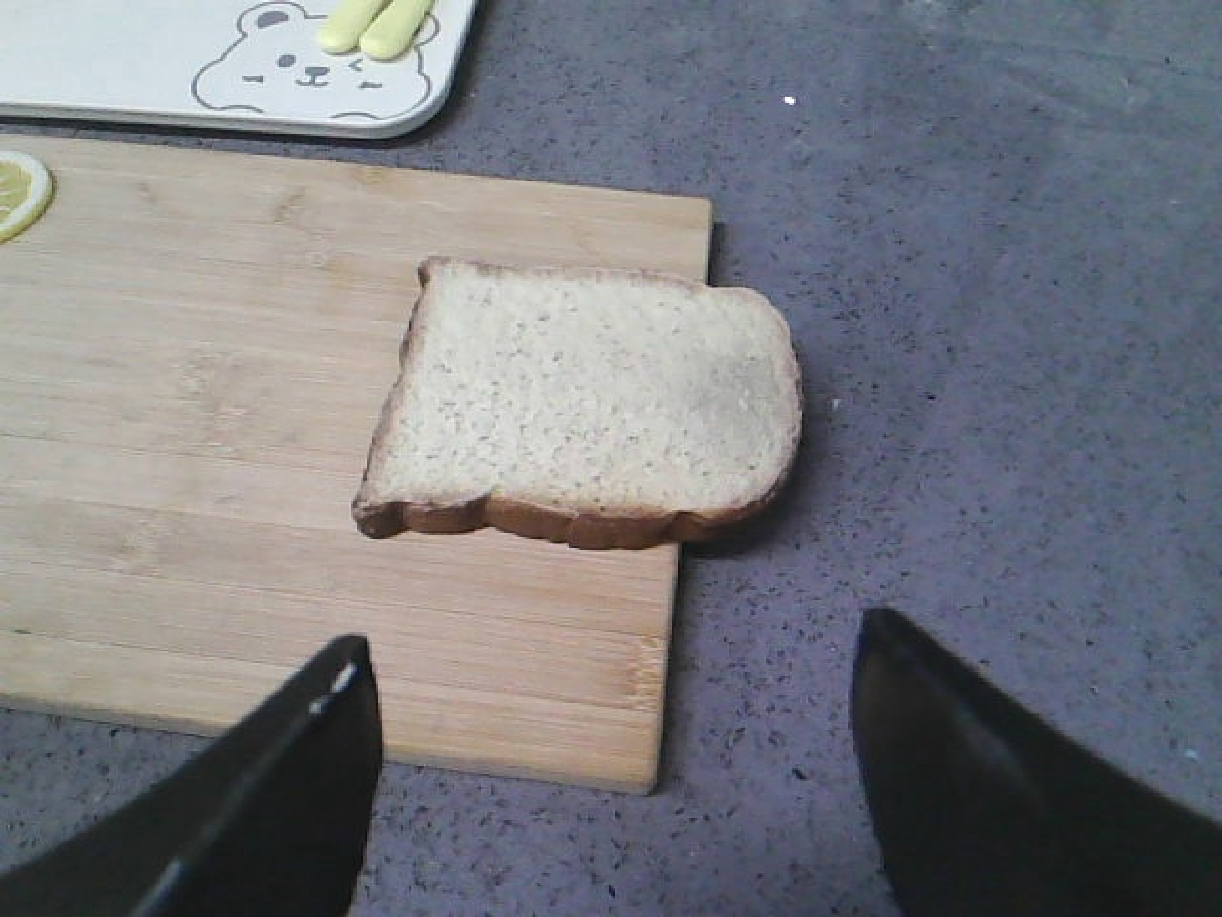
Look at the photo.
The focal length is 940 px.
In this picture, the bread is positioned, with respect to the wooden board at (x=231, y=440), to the right.
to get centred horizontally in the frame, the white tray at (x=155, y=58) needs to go right.
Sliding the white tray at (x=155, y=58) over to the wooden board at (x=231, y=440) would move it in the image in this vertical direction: down.
